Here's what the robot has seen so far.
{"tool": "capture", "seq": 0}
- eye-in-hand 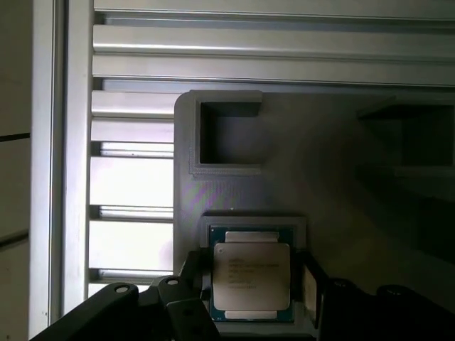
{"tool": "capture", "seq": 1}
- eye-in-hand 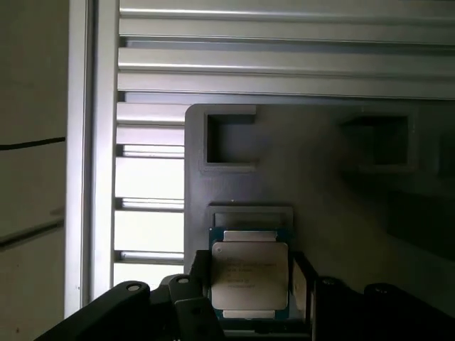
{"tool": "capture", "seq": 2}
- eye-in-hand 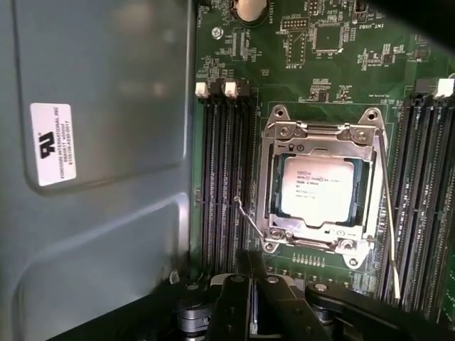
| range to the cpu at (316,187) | 17.6 centimeters |
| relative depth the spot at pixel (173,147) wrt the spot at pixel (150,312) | 9.8 centimeters |
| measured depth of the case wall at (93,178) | 12.6 centimeters |
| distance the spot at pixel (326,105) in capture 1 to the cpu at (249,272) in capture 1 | 12.6 centimeters |
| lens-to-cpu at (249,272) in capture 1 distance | 15.4 centimeters |
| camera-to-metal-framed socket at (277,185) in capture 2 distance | 18.6 centimeters |
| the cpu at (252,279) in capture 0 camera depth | 15.3 centimeters |
